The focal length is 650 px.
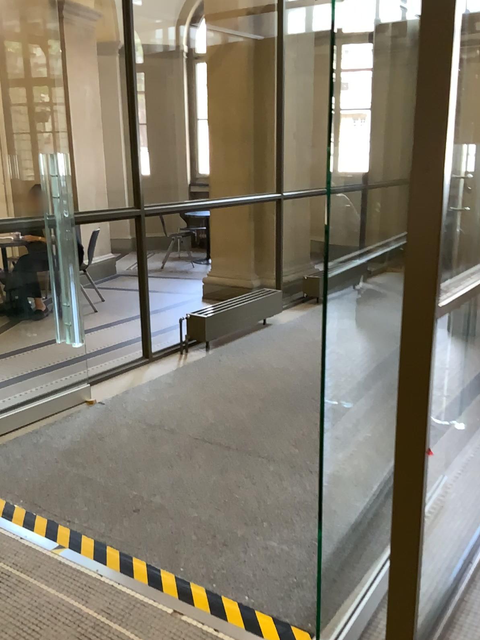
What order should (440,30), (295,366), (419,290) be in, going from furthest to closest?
(295,366), (419,290), (440,30)

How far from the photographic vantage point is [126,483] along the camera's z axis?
3075mm

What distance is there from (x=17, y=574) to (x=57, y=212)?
2.15 meters

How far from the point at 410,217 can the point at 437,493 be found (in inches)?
73.4

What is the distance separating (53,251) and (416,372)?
281cm

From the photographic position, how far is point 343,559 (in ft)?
8.13

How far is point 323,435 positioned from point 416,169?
5.93 feet

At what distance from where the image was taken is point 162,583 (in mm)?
2338

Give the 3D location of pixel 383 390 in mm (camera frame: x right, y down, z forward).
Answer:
(952, 467, 4269)

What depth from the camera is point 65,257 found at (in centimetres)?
387

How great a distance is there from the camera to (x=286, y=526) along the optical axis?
2705mm

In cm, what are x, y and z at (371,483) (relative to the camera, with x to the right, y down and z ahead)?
(63, 78, 306)

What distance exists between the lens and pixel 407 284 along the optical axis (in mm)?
1537

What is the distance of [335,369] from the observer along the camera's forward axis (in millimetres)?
4707

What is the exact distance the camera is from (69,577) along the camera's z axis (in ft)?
7.81

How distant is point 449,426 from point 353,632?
6.23 feet

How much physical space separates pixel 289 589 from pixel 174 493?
2.80 feet

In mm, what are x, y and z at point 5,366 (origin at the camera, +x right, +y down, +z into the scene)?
(-1748, 345, 4803)

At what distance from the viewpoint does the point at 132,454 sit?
3.39 m

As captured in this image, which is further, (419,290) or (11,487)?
(11,487)

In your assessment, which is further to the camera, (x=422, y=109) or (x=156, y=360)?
(x=156, y=360)

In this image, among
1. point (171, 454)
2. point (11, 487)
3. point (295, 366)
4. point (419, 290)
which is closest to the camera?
point (419, 290)
